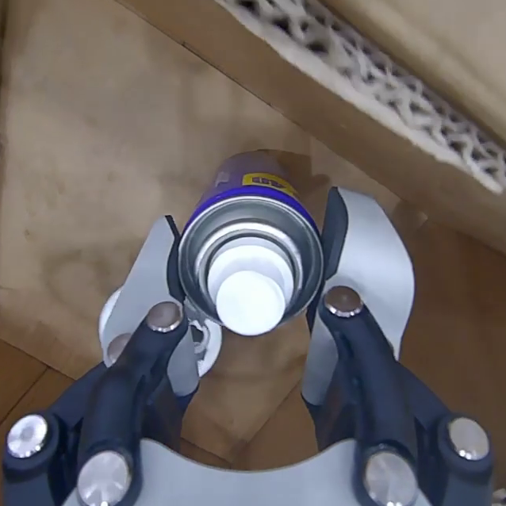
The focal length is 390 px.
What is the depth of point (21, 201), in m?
0.228
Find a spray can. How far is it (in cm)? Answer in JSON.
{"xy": [250, 250], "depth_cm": 9.2}
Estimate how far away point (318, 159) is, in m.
0.221
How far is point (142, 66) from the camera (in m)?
0.210
